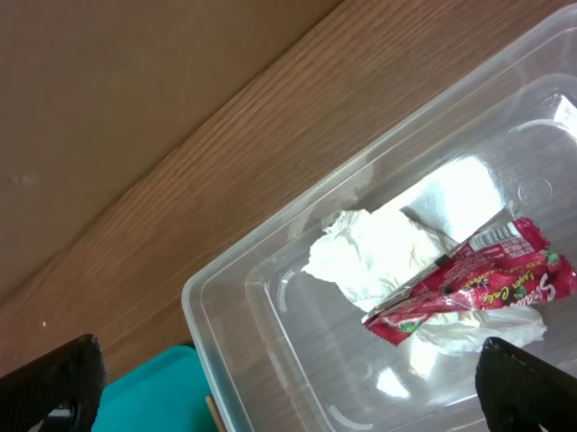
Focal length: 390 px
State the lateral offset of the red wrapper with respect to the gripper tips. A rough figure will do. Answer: right by 14 centimeters
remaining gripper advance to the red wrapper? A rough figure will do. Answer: 14 centimeters
